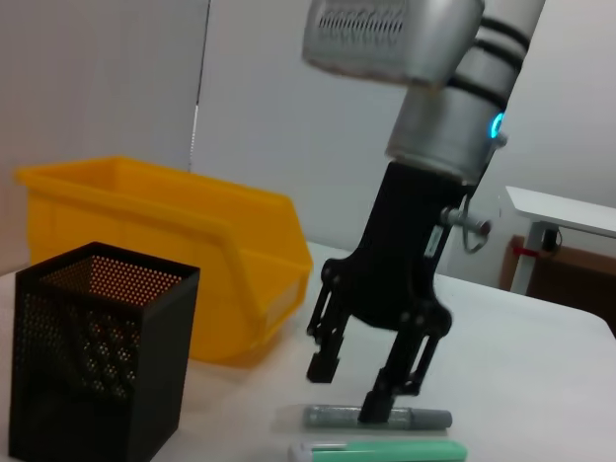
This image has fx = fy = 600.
1. the depth at the point at (x=203, y=402) (cm)?
41.7
2. Need the farther of the point at (x=102, y=49) and the point at (x=386, y=266) from the camera.
point at (x=102, y=49)
3. i need the depth for the point at (x=577, y=322)
[cm]
73.1
4. How far back from the lens is the point at (x=566, y=397) (cm)?
53.1
5. Depth-wise, which is further back, the point at (x=120, y=437) or the point at (x=73, y=153)?
point at (x=73, y=153)
6. What is the direct line distance between the point at (x=566, y=397) and the point at (x=73, y=153) (cm)?
53.1
7. Not the pixel distance, the real one: how far is the point at (x=577, y=322) from the point at (x=386, y=266) (cm)?
49.4
8. How far is the point at (x=102, y=49) away from the point at (x=203, y=402) (cm)?
40.4
